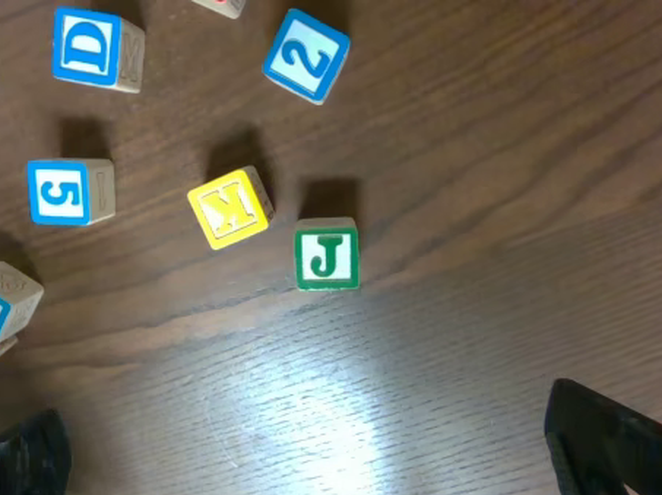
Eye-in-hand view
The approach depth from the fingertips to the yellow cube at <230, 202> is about 13.9 centimetres.
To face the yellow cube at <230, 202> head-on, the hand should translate 3.0 centimetres left and 0.5 centimetres up.
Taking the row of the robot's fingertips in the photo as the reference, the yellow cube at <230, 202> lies above it.
